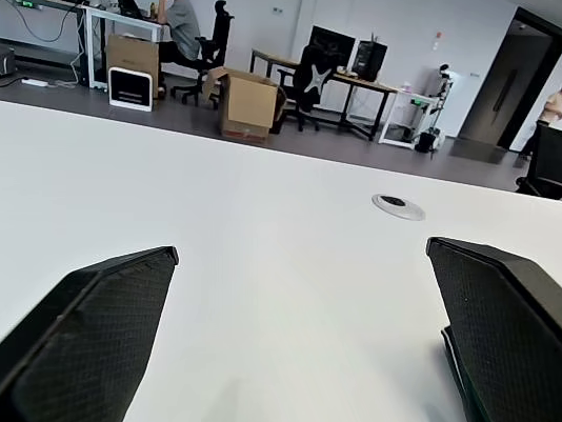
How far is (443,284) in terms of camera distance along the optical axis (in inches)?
3.53

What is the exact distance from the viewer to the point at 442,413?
0.182 metres

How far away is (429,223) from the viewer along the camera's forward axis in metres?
0.451

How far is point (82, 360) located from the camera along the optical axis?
0.057 m

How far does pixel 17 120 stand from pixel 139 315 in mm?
497

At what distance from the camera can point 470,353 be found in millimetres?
72

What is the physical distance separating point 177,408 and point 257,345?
6.0cm

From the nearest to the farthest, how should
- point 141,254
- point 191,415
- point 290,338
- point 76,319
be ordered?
point 76,319
point 141,254
point 191,415
point 290,338

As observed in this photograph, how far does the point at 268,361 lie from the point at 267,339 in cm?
1.7

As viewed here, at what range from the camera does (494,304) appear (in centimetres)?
6.6

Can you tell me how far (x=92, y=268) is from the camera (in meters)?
0.069

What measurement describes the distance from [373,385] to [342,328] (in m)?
0.044

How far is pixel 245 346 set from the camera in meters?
0.191

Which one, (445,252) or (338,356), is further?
(338,356)

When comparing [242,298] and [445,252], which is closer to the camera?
[445,252]

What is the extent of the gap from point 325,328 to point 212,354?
0.082 meters

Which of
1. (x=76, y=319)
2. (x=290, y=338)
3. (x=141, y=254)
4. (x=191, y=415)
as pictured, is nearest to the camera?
(x=76, y=319)

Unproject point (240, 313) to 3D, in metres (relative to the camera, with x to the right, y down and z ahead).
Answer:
(-0.028, 0.071, 0.216)

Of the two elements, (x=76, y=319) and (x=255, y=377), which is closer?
(x=76, y=319)

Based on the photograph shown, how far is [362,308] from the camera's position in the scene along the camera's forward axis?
0.248m

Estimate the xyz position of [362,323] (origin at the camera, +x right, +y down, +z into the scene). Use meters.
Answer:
(0.062, 0.085, 0.234)

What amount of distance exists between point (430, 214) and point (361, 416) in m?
0.384

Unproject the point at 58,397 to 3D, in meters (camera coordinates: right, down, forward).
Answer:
(-0.037, 0.031, 0.051)
